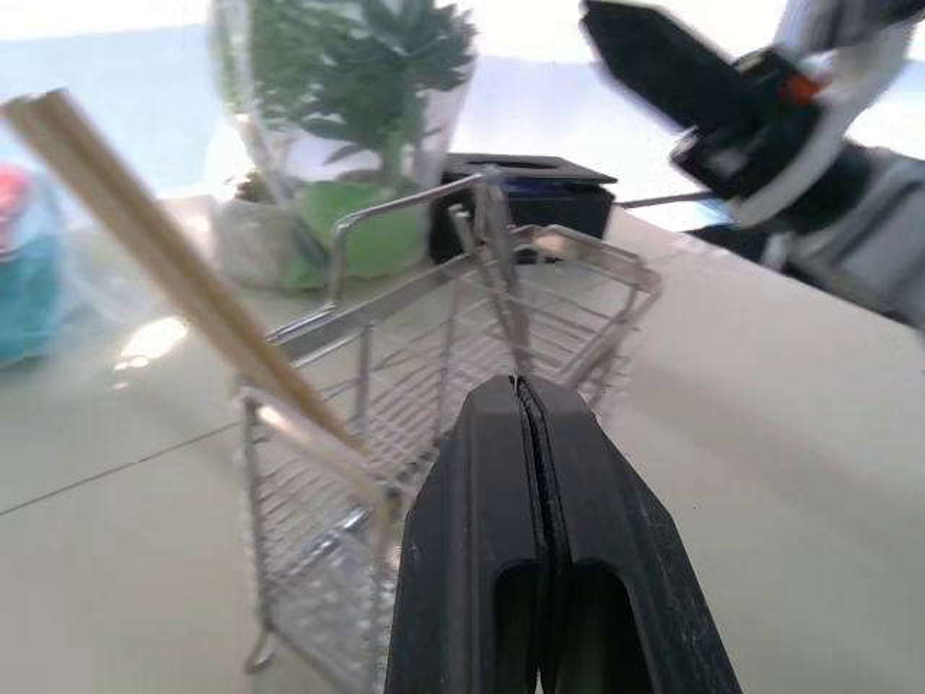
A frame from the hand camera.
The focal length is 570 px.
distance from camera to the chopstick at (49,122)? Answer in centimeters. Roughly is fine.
14
